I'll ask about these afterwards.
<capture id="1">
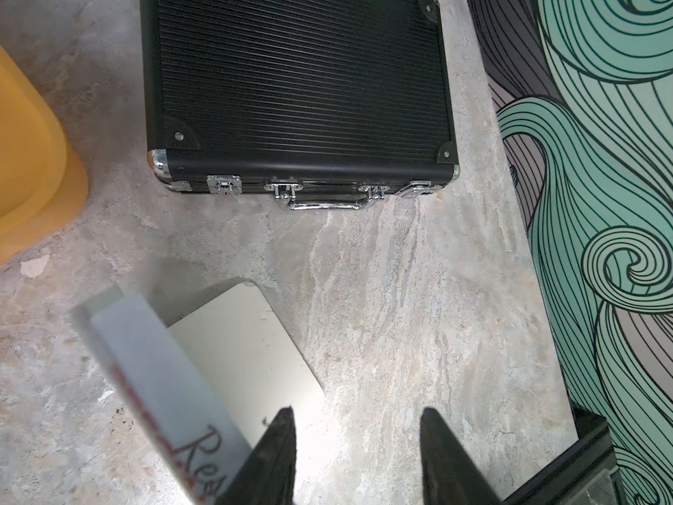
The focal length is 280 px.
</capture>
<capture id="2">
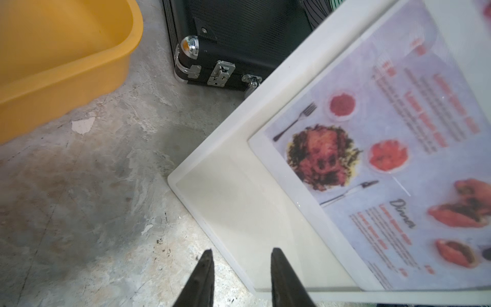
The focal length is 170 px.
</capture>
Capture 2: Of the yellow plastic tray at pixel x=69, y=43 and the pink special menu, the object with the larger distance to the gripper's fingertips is the yellow plastic tray.
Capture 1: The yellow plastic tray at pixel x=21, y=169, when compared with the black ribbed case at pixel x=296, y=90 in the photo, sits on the left.
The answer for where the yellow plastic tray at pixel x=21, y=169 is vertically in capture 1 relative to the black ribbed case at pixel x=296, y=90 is down.
